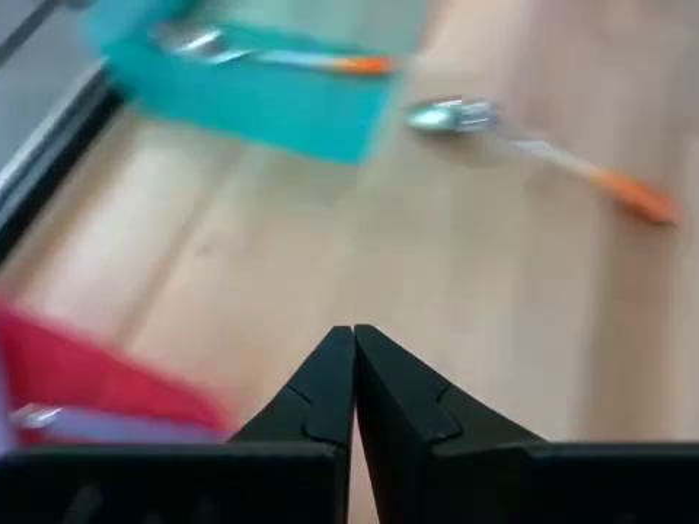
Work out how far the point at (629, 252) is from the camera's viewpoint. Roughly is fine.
about 27 cm
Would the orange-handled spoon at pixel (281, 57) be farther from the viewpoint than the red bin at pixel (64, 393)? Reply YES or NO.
YES
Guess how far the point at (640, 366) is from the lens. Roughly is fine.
about 24 cm
